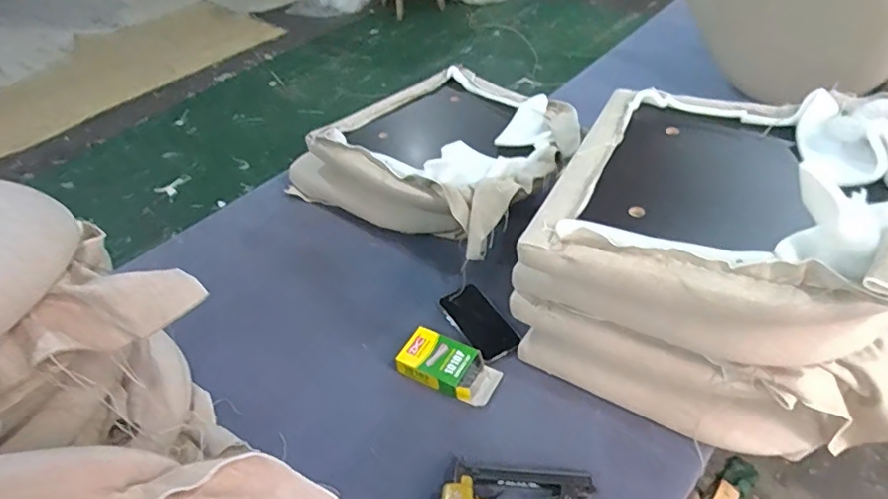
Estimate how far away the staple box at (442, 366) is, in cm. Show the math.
Edge pixels: (402, 346), (496, 386)
Actual size ≈ 16.1 cm
Apparent size = sqrt((496 - 402)^2 + (386 - 346)^2) = 102 px
Focal length ≈ 560 px
Distance from the camera = focal length * actual size / apparent size = 560 * 16.1 / 102 = 88.4 cm
